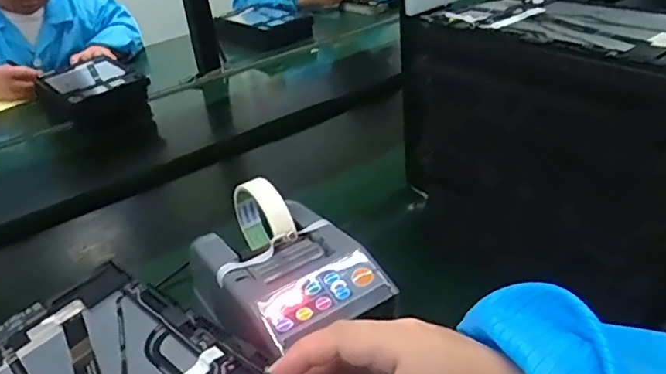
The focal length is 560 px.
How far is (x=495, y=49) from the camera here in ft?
1.577

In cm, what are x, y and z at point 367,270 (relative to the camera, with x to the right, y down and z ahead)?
(2.7, 6.5, 43.9)

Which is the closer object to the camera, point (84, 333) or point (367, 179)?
point (84, 333)

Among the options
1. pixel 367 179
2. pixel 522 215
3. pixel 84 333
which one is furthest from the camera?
pixel 367 179

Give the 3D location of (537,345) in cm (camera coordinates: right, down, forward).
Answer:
(9.3, 7.2, 25.9)

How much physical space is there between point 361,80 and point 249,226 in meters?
1.447

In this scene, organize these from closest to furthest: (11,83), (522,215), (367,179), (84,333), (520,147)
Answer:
(84,333)
(520,147)
(522,215)
(367,179)
(11,83)

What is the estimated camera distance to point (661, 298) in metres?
0.551

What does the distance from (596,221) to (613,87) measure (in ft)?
0.494

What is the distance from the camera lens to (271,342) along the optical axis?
0.394 meters

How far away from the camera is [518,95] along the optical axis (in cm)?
47.4

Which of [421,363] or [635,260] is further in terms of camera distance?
[635,260]

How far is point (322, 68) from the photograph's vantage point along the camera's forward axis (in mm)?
1942

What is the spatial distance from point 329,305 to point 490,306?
153mm

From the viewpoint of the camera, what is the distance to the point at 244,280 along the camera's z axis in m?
0.434

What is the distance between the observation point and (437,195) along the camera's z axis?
0.644 metres

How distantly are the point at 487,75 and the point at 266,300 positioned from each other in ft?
0.883

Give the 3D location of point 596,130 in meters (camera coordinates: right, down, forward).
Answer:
(0.209, -0.045, 0.451)

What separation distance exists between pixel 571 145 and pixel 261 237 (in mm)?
292

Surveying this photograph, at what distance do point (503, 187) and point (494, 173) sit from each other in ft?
0.058

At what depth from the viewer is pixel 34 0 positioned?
50.00 inches

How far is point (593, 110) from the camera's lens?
0.441m
